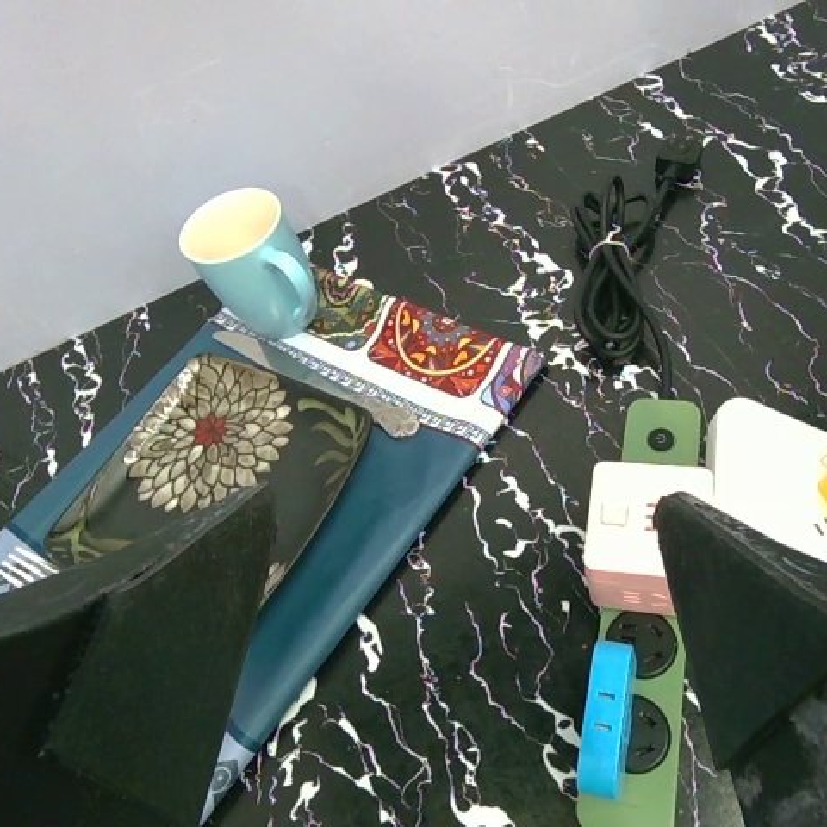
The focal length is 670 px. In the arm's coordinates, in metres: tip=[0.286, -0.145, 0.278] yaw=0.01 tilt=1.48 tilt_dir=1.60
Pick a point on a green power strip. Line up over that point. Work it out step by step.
Green power strip: pixel (659, 435)
Going straight down, the gripper lands at: (575, 730)
Gap right in the picture ≈ 0.068 m
Gap up in the picture ≈ 0.161 m
Picture right, in the arm's axes = (cos(yaw), sin(yaw)) = (cos(0.01), sin(0.01)) = (1.000, 0.010)
Picture up, in the arm's axes = (-sin(yaw), cos(yaw)) = (-0.010, 1.000)
Move = gap right · picture right + gap up · picture up = 0.068 · (1.000, 0.010) + 0.161 · (-0.010, 1.000) = (0.066, 0.162) m
Target = tip + move = (0.286, -0.145) + (0.066, 0.162) = (0.352, 0.017) m
Distance to move = √(0.066² + 0.162²) = 0.175 m
Lined up to begin with (within 0.02 m)? 0.175 ≥ 0.02, so no
